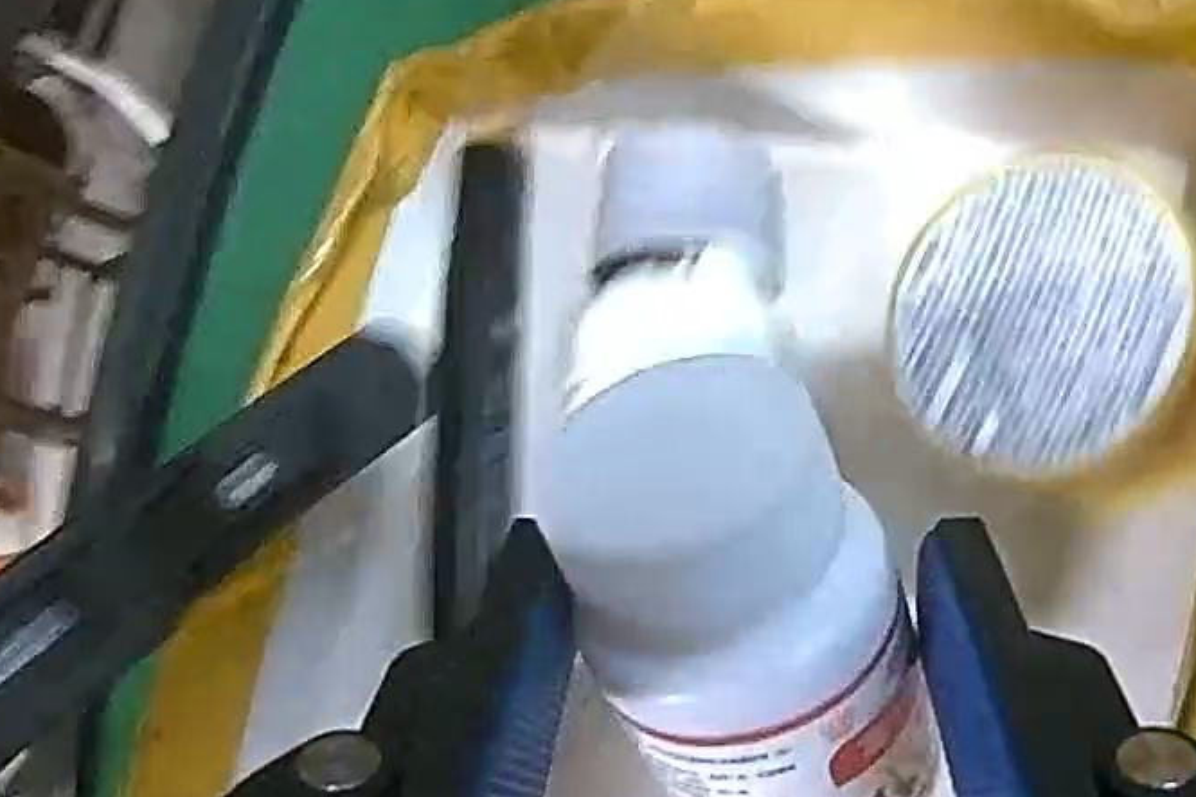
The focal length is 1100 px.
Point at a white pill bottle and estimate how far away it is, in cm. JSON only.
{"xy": [738, 605], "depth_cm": 10.2}
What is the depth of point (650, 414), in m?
0.12
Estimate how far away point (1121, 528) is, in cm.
13.7
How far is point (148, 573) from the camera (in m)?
0.12
